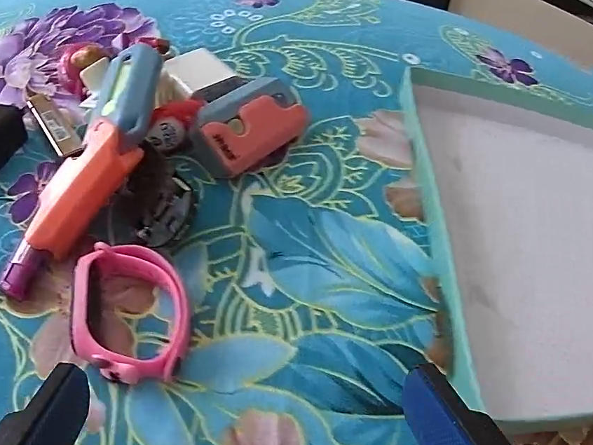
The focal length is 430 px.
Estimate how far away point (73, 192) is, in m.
0.19
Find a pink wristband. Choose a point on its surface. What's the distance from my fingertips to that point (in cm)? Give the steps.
Where the fingertips would meet: at (246, 369), depth ≈ 12.9 cm
Pink wristband: at (133, 261), depth ≈ 18.7 cm
Forward = object depth - fingertip depth = 18.7 - 12.9 = 5.8 cm
Right of the fingertips ≈ -5.0 cm
Down from the fingertips ≈ -3.2 cm
Distance = √(forward² + right² + down²) = √(5.8² + (-5.0)² + (-3.2)²) = 8.3 cm
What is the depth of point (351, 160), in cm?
24.8
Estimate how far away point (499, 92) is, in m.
0.26
